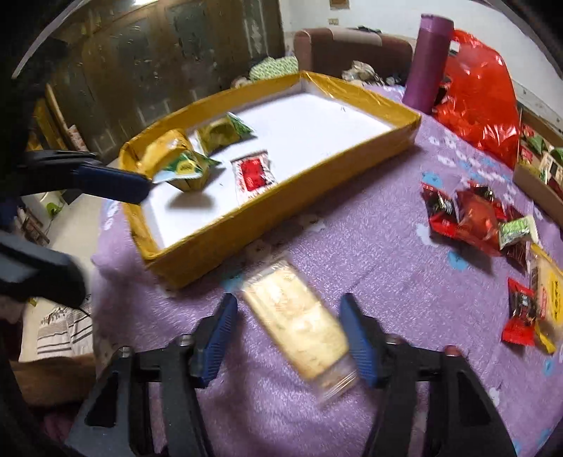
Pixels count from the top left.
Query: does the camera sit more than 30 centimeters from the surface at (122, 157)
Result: no
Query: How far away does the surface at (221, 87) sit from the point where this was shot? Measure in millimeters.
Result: about 2323 millimeters
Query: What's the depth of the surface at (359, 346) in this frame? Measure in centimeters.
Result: about 8.1 centimeters
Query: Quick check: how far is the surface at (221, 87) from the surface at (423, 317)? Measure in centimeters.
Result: about 326.2 centimeters
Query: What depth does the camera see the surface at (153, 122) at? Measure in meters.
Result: about 2.171 meters
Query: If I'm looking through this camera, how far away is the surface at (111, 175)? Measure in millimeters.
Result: about 88 millimeters
